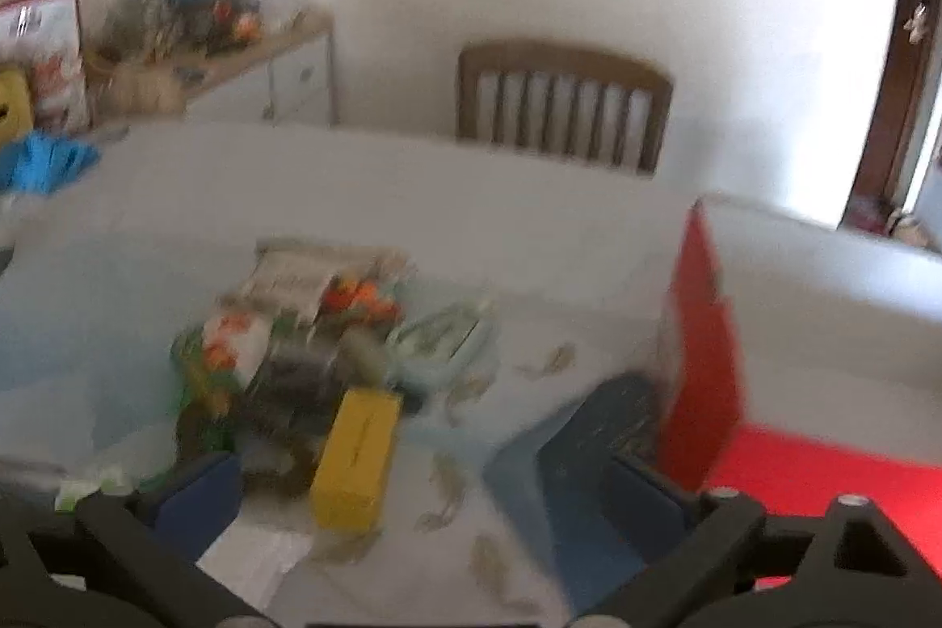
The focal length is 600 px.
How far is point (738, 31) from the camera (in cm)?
105.0
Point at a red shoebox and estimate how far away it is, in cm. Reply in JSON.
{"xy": [842, 334], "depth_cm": 37.0}
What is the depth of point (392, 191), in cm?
59.3
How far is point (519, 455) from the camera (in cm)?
32.8
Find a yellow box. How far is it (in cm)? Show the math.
Pixel: (357, 455)
Edges: (322, 453), (389, 467)
Apparent span = √((389 - 322)² + (467 - 453)²) = 68 px
Physical span ≈ 3.3 cm
Distance = focal length · physical span / apparent span = 600 · 3.3 / 68 = 29.1 cm
